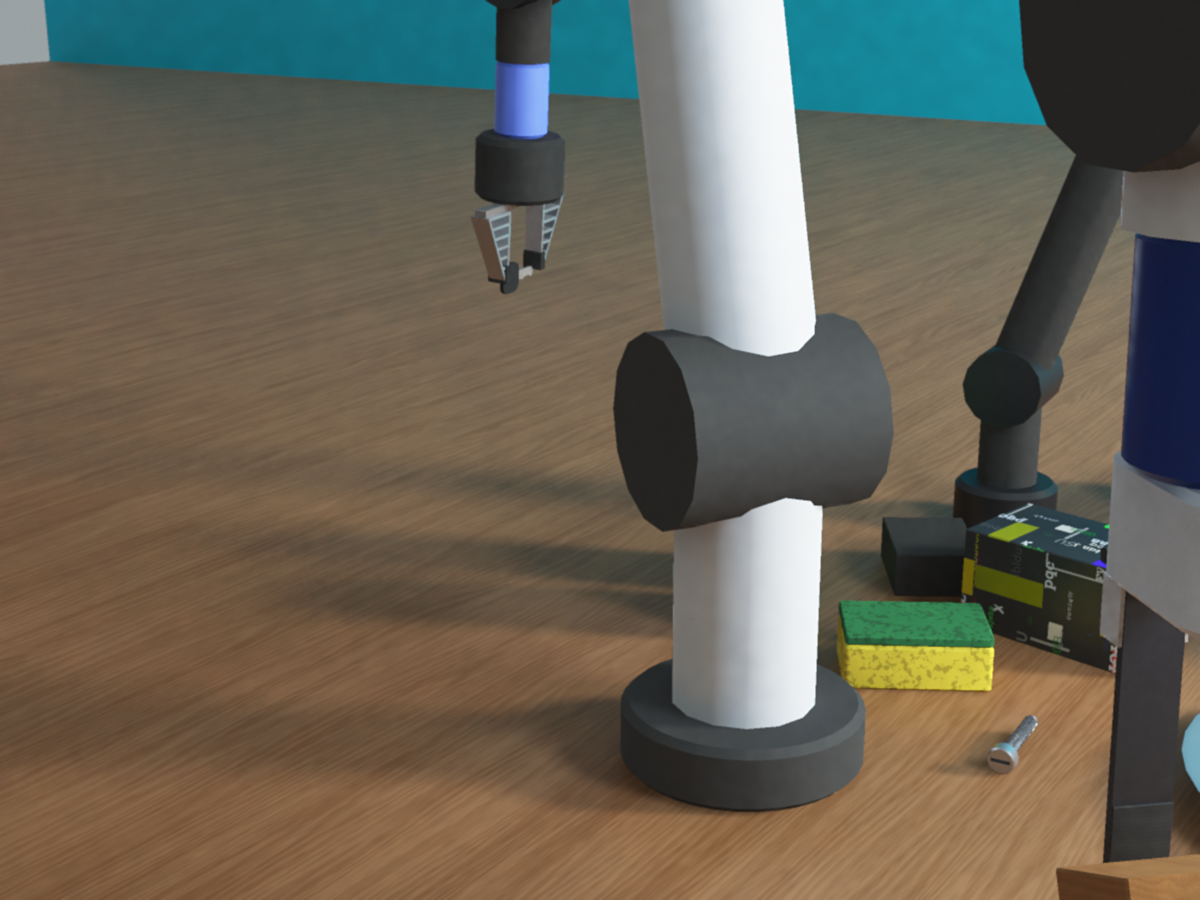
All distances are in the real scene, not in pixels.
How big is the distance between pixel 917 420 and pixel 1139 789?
3.046 ft

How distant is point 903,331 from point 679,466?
1106 millimetres

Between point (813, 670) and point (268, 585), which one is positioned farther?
point (268, 585)

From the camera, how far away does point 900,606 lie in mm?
1032

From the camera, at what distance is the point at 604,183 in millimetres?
2953

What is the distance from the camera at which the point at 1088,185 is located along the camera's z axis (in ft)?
3.805

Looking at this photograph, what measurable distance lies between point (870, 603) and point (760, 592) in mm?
203

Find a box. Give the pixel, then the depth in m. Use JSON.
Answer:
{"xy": [924, 555], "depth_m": 1.129}

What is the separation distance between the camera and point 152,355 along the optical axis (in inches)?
70.01

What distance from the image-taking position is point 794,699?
879 mm

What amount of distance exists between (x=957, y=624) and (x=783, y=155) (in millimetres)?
323

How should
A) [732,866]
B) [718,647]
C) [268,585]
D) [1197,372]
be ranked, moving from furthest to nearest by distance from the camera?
[268,585] > [718,647] > [732,866] > [1197,372]

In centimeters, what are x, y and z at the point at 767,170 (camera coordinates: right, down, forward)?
(8.1, -13.5, 82.7)

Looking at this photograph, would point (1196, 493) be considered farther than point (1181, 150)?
Yes

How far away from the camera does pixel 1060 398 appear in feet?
5.288

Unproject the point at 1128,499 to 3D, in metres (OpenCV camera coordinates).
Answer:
(0.176, 0.017, 0.570)

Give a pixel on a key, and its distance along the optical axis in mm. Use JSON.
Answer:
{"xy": [515, 277], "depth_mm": 1424}

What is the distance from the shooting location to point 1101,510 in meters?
1.304

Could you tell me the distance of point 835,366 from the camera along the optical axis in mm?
835
